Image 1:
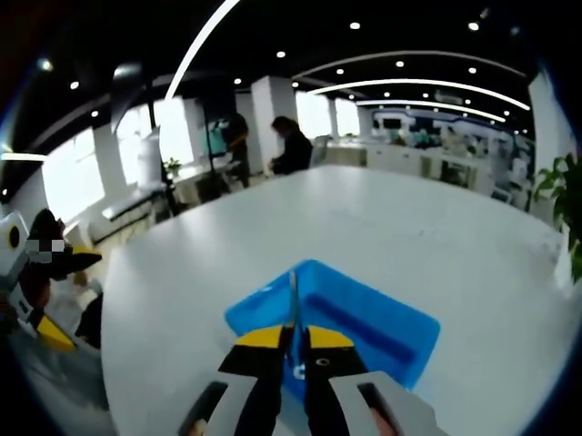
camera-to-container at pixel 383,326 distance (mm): 168
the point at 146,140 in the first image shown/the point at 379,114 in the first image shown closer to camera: point at 146,140 in the first image shown
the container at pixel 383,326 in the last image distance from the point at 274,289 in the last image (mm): 125
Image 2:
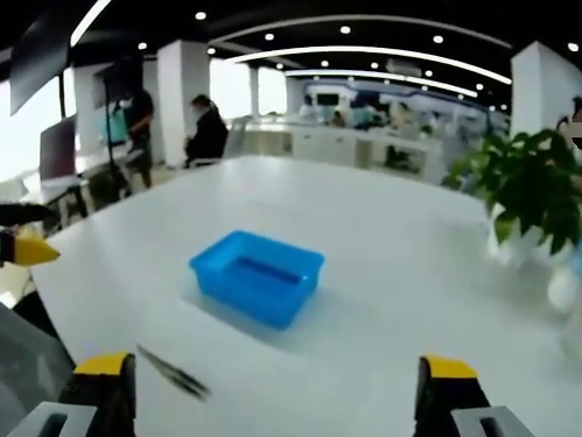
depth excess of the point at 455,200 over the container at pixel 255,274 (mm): 400
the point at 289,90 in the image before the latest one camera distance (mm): 3178
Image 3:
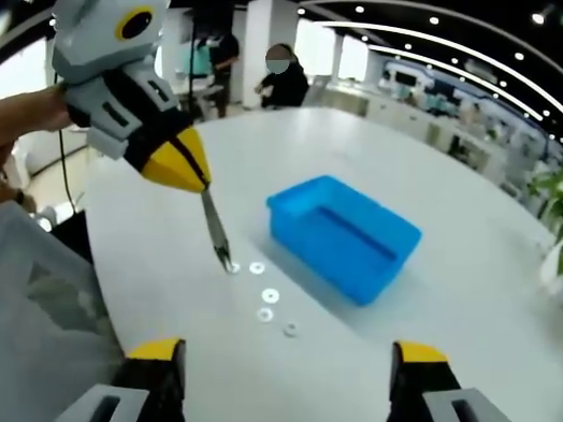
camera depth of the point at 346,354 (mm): 175
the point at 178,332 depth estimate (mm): 180
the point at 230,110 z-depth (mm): 3897
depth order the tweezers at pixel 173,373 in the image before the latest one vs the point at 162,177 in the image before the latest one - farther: point at 162,177 in the image before the latest one
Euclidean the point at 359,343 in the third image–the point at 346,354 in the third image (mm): 19
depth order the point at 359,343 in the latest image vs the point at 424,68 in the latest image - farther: point at 424,68 in the latest image
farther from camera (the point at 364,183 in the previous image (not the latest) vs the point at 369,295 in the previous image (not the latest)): point at 364,183 in the previous image (not the latest)
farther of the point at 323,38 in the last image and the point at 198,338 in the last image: point at 323,38 in the last image
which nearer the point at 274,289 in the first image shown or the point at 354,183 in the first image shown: point at 274,289 in the first image shown
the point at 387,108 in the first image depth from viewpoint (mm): 4256
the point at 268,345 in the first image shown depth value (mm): 80
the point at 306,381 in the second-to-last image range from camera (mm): 228
